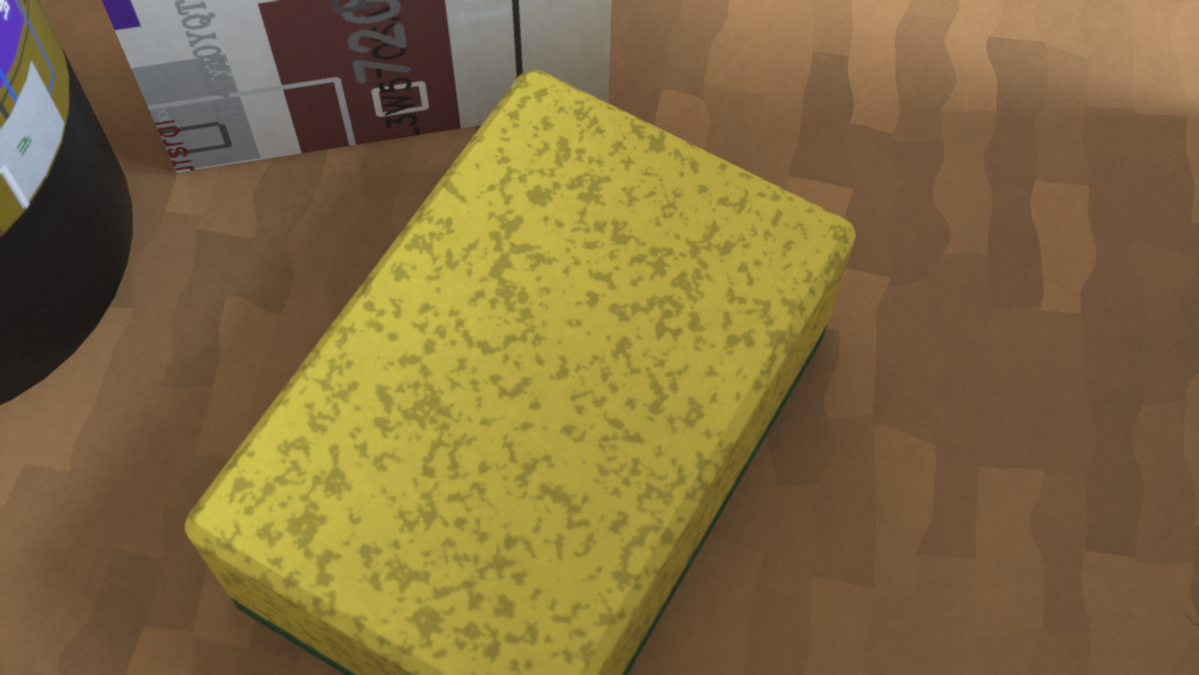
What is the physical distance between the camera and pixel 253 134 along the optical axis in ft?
0.93

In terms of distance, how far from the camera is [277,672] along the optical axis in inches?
9.68

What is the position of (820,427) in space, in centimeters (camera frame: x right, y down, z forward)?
(3.9, 1.6, 26.7)

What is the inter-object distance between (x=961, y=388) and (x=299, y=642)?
0.403 feet

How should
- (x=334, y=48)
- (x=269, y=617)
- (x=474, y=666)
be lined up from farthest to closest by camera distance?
1. (x=334, y=48)
2. (x=269, y=617)
3. (x=474, y=666)

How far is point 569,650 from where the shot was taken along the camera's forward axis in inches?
8.25

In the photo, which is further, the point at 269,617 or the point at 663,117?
the point at 663,117

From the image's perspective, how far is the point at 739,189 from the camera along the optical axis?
0.24 metres

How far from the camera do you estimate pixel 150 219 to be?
284 millimetres

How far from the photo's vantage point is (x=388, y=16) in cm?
26.0

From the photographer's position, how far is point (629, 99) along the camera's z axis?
298 mm

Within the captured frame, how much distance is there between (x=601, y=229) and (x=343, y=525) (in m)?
0.06

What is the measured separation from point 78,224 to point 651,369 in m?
0.10

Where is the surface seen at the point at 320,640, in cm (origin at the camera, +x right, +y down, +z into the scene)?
(-4.2, 4.6, 22.9)

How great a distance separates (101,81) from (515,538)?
0.468 feet

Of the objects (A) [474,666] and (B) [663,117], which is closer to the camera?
(A) [474,666]

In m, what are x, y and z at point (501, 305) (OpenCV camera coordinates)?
(-0.015, -0.005, 0.234)

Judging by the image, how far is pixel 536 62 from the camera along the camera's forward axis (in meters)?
0.28

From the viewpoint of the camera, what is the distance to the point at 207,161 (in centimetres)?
28.7

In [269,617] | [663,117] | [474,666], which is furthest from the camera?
[663,117]

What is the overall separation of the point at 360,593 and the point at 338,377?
0.03 meters

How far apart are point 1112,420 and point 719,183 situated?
8.5 cm

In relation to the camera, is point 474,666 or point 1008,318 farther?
point 1008,318
